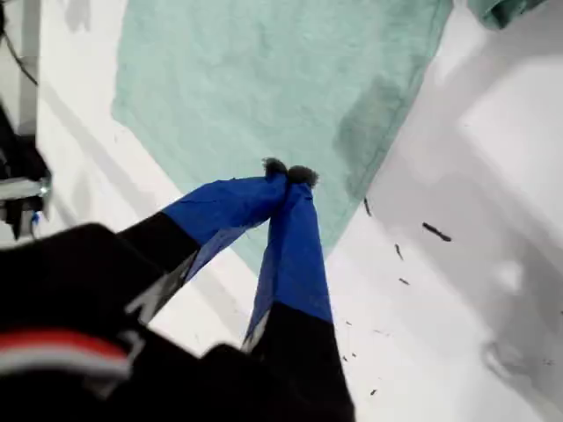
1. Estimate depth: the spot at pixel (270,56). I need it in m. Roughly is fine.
0.28
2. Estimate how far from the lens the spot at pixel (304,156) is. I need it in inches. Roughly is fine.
11
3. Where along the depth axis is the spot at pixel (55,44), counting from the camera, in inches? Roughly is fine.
19
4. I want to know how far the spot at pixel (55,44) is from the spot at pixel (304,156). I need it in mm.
366
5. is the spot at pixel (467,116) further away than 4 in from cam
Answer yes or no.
Yes.
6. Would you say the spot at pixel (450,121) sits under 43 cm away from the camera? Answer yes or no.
Yes.
